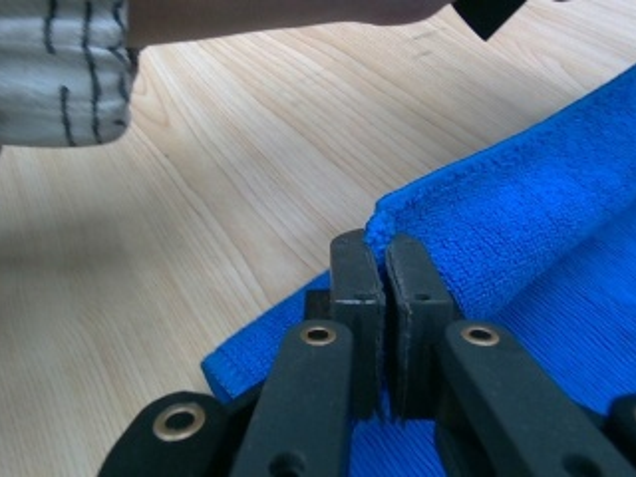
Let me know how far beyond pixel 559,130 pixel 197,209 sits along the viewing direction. 3.9 cm.
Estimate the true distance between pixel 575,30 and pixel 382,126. 18.4 cm.
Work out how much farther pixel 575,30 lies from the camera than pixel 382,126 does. 6.2 cm.
